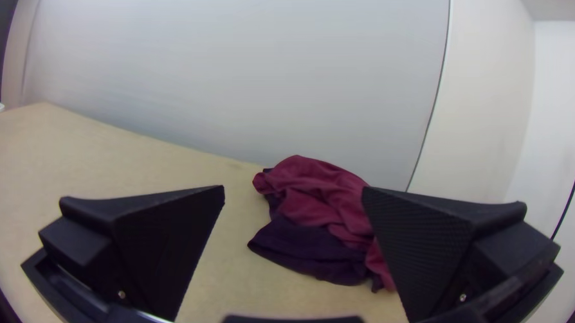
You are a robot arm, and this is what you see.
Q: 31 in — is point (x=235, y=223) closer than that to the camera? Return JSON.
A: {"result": true}
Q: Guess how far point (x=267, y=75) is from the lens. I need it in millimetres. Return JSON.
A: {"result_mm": 555}
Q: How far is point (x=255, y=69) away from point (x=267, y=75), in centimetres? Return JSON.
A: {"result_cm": 4}
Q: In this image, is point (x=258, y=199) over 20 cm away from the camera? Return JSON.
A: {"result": true}
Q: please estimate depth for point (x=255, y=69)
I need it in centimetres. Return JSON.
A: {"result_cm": 55}
